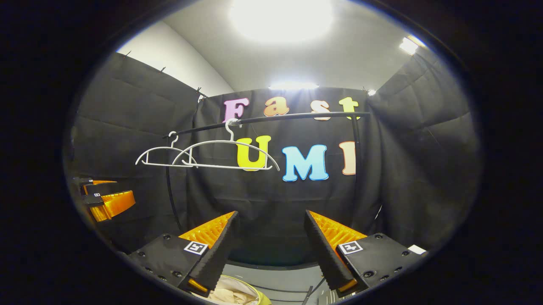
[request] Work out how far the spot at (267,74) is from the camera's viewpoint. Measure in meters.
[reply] Depth: 2.33 m.
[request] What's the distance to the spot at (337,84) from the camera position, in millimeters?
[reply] Estimated at 2369 mm.
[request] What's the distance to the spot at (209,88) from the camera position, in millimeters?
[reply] The spot at (209,88) sits about 2044 mm away.
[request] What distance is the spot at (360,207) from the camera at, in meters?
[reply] 0.82 m, roughly.
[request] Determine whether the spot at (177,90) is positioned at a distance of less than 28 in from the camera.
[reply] No.
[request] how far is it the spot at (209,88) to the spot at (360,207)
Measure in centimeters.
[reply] About 291 cm.
